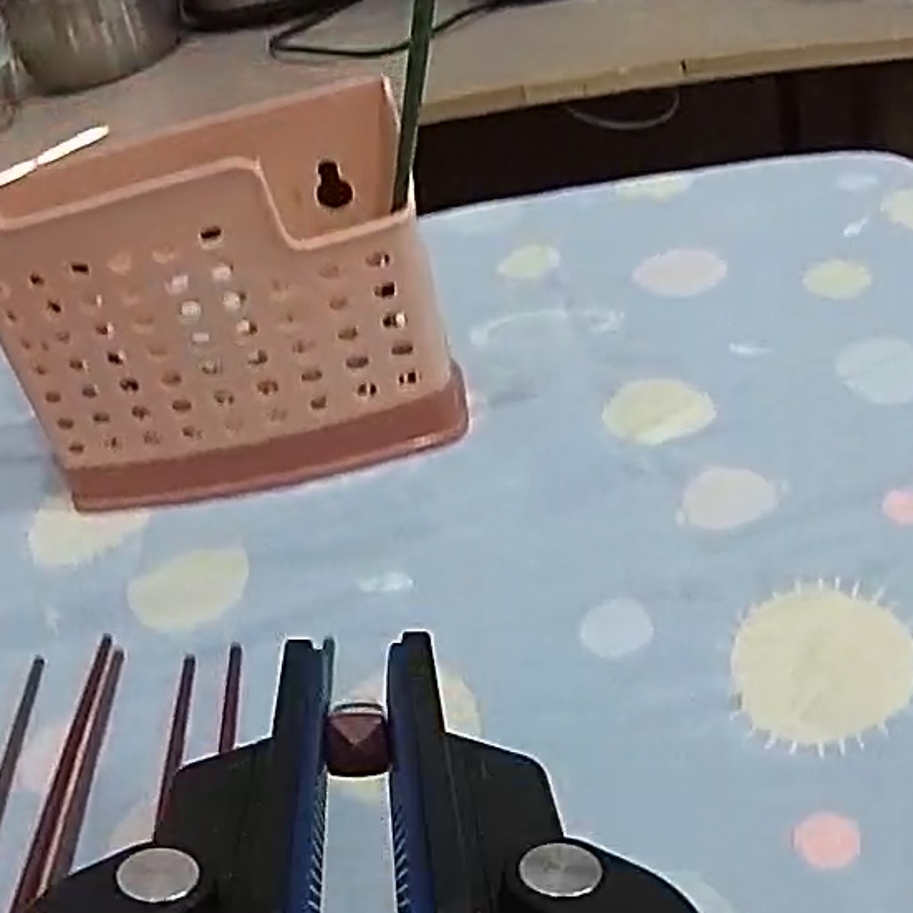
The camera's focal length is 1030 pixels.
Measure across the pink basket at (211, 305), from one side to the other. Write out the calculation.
Real size ≈ 16.0 cm
Edges: (160, 134), (254, 489)
Apparent size = √((254 - 160)² + (489 - 134)²) = 367 px
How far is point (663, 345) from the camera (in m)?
0.454
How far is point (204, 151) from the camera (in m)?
0.427
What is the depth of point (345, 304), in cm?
40.4
